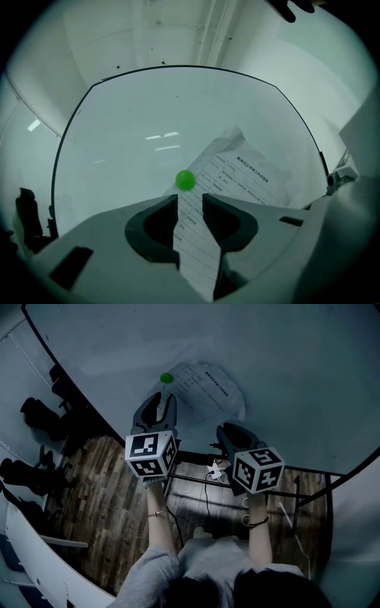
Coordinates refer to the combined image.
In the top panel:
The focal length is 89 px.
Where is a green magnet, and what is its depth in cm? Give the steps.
Position in the image: (185, 180)
Edges: (185, 169), (185, 190)
Apparent span = 190 - 169 = 21 px
True span ≈ 3.2 cm
Distance = focal length · true span / apparent span = 89 · 3.2 / 21 = 13.6 cm
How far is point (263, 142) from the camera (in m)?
0.187
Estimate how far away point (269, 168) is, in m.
0.154
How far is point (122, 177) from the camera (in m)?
0.128
